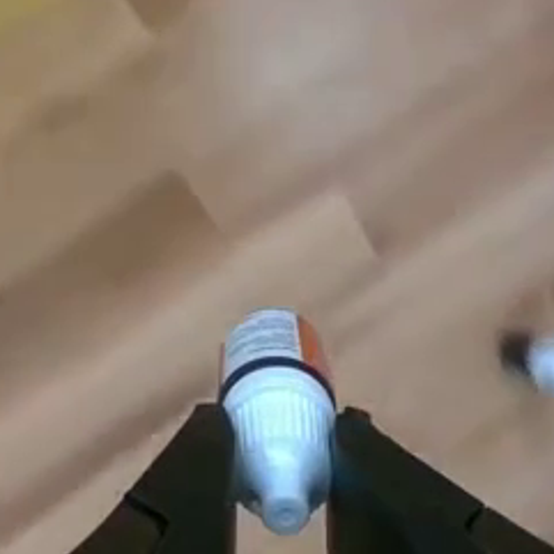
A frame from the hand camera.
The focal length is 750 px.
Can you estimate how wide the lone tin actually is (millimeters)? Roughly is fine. The camera can't see the lone tin from here.
